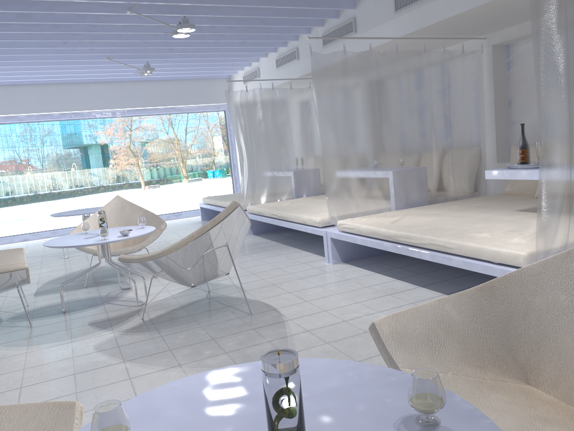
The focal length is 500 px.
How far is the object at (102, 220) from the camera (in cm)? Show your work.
Edge pixels: (101, 210), (104, 232)
Real size ≈ 17.6 cm
Size in the image = √((104 - 101)² + (232 - 210)²) = 22 px
Distance = focal length · real size / size in the image = 500 · 17.6 / 22 = 400.0 cm
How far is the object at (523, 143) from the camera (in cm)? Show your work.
Edge pixels: (523, 123), (523, 164)
Real size ≈ 30.3 cm
Size in the image = 164 - 123 = 41 px
Distance = focal length · real size / size in the image = 500 · 30.3 / 41 = 369.5 cm
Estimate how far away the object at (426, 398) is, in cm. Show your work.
Edge pixels: (426, 367), (426, 427)
Real size ≈ 10.8 cm
Size in the image = 427 - 367 = 60 px
Distance = focal length · real size / size in the image = 500 · 10.8 / 60 = 90.0 cm
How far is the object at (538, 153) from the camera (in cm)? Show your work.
Edge pixels: (538, 141), (538, 161)
Real size ≈ 14.3 cm
Size in the image = 161 - 141 = 20 px
Distance = focal length · real size / size in the image = 500 · 14.3 / 20 = 357.5 cm
